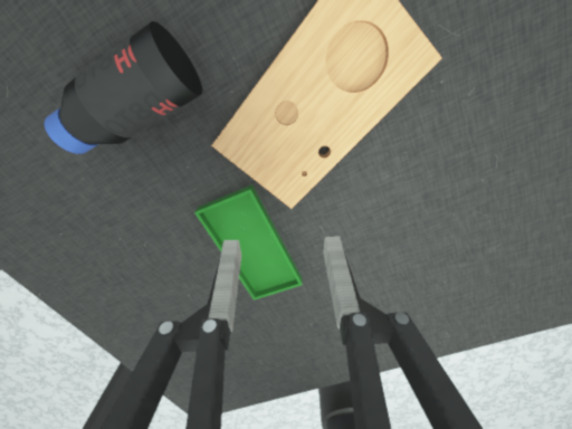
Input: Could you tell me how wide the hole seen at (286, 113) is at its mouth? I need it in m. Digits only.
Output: 0.017
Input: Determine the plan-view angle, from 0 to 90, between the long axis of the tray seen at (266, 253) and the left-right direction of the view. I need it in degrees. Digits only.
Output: 66
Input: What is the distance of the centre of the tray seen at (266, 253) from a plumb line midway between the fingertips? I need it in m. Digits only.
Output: 0.083
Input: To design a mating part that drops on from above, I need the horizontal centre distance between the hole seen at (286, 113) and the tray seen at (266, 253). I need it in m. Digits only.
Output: 0.128
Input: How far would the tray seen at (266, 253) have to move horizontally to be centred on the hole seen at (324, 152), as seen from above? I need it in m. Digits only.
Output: 0.114
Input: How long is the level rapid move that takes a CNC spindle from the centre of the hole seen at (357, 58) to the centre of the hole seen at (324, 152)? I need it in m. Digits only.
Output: 0.065
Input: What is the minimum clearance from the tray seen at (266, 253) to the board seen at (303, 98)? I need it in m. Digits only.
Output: 0.009
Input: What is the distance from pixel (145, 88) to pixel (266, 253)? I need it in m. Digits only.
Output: 0.168
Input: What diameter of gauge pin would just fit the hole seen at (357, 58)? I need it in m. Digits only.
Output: 0.041
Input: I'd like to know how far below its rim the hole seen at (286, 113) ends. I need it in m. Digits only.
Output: 0.004
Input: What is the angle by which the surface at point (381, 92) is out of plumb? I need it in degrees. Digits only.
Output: 90
